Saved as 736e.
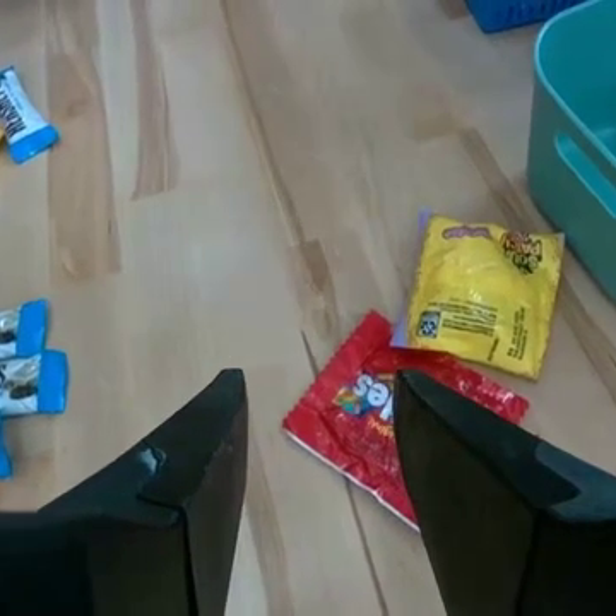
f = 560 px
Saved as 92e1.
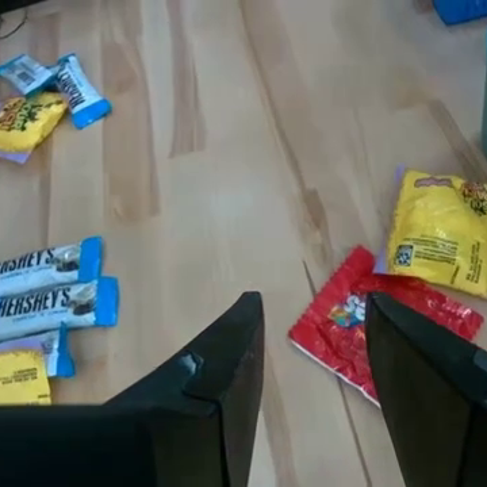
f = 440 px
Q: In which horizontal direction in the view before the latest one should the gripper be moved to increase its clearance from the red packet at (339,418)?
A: left
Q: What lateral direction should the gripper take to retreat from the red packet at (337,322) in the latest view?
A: left
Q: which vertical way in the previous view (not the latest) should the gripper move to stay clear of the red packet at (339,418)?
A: up
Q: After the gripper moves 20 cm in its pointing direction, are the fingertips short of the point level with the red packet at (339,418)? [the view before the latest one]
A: no
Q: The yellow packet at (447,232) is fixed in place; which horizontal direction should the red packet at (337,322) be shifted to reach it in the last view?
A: right
